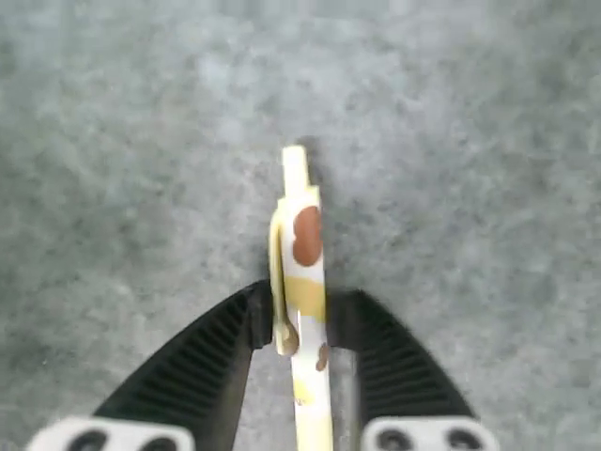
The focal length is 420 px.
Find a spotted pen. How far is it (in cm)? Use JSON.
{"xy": [302, 240], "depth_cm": 11.2}
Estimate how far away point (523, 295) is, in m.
0.126
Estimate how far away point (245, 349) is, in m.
0.107
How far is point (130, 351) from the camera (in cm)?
12.9
